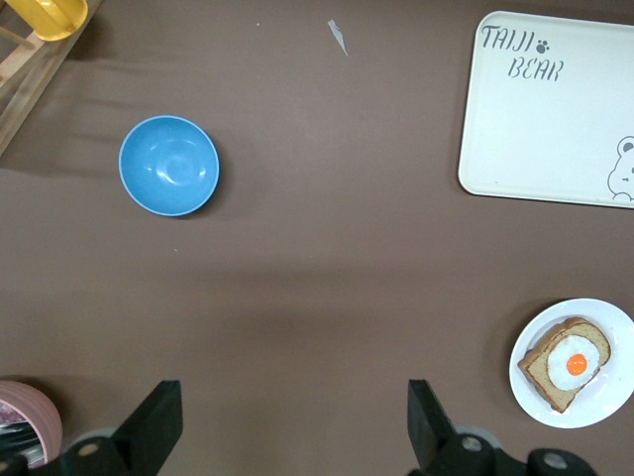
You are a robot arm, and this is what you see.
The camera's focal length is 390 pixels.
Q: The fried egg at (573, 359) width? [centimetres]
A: 9.0 cm
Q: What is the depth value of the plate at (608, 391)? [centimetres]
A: 64.0 cm
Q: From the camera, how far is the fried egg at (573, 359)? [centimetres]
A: 61.1 cm
